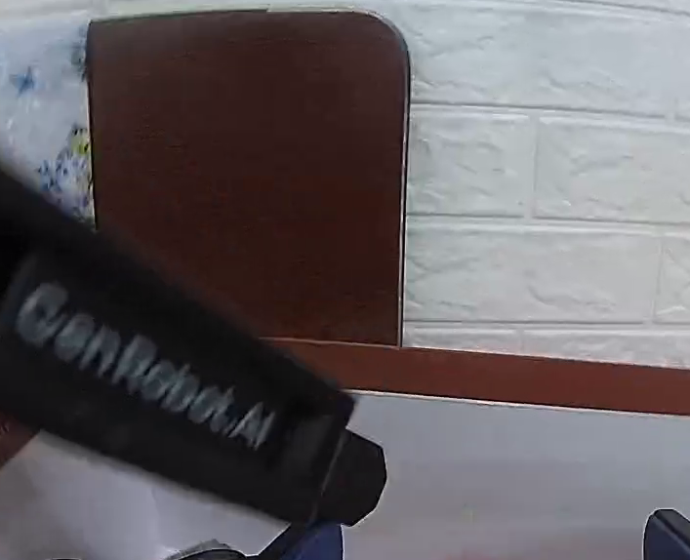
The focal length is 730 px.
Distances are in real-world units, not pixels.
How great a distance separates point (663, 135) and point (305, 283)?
0.261 metres

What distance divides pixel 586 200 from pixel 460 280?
10.2 cm

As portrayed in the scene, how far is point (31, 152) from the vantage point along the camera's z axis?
0.455 metres

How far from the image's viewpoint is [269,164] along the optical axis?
0.452 metres

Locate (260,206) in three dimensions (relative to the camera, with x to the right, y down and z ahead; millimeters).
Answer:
(-55, -47, 459)

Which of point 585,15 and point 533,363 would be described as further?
point 585,15

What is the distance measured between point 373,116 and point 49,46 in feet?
0.737

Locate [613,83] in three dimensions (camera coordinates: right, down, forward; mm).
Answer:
(173, -135, 448)

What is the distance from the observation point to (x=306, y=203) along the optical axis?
0.457 meters

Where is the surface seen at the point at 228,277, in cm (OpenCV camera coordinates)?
(-7.6, -0.2, 47.0)

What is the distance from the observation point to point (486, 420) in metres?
0.249

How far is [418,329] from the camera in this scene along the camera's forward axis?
0.496 metres

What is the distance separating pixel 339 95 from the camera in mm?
440

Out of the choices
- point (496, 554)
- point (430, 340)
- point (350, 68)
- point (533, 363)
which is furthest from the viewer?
point (430, 340)

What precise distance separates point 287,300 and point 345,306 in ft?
0.124

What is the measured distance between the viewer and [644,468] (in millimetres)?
239

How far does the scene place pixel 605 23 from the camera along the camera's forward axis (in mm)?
438

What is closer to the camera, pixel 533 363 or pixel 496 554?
pixel 533 363

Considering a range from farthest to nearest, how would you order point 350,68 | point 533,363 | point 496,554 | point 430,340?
1. point 430,340
2. point 350,68
3. point 496,554
4. point 533,363

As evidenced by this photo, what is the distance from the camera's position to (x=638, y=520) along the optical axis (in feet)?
0.806

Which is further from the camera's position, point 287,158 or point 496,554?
point 287,158

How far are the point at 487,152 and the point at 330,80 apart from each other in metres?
0.114

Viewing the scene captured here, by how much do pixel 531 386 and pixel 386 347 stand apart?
0.053 metres
